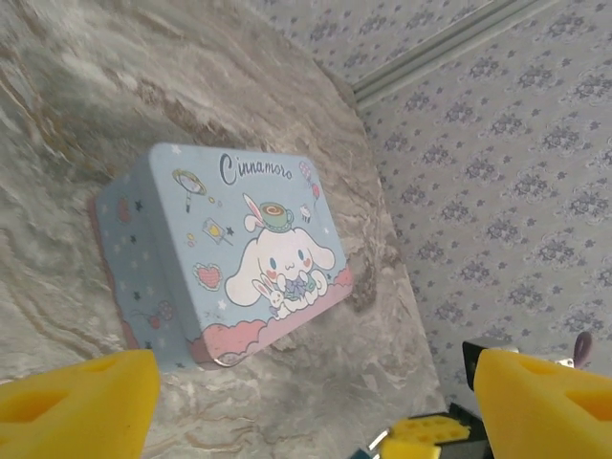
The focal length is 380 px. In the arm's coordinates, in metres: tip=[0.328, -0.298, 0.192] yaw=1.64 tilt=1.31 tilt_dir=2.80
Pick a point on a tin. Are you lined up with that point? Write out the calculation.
Tin: at (239, 258)
Going straight down, the gripper lands at: (0, 426)
Offset right in the image ≈ 0.061 m
Offset up in the image ≈ 0.096 m
Image right, in the arm's axes = (cos(yaw), sin(yaw)) = (cos(1.64), sin(1.64)) = (-0.069, 0.998)
Image up, in the arm's axes = (-sin(yaw), cos(yaw)) = (-0.998, -0.069)
Move = offset right × image right + offset up × image up = 0.061 × (-0.069, 0.998) + 0.096 × (-0.998, -0.069) = (-0.100, 0.054) m
New position = tip + move = (0.328, -0.298) + (-0.100, 0.054) = (0.228, -0.244) m
Length of the move = √((-0.100)² + 0.054²) = 0.114 m
Lined up (within 0.02 m)? 0.114 ≥ 0.02, so no
